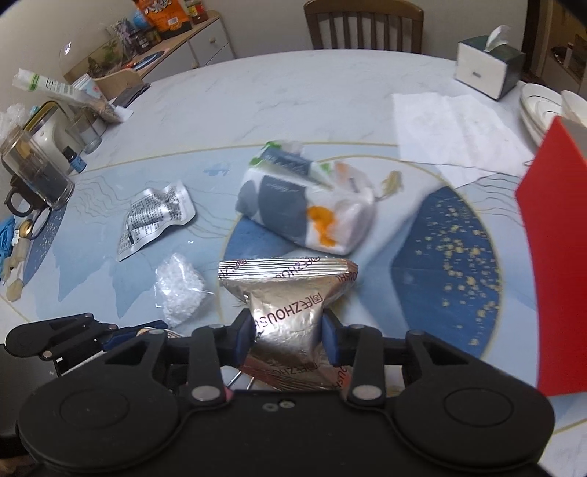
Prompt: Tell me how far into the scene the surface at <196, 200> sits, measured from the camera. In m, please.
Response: 0.288 m

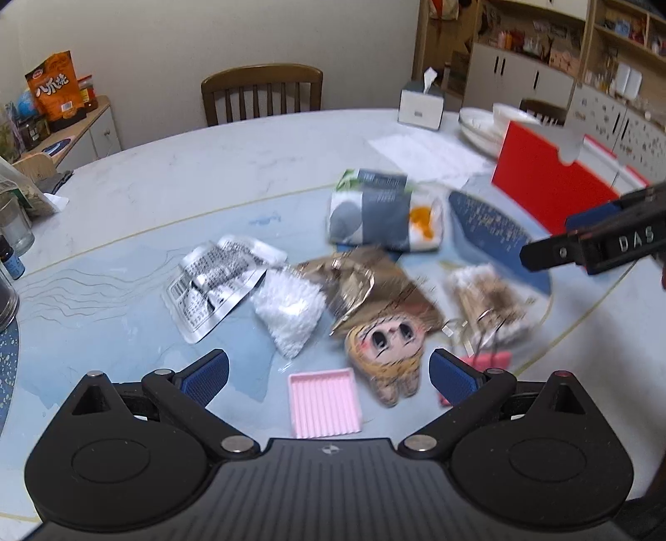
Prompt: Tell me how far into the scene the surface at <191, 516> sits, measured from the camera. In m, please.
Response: 0.037 m

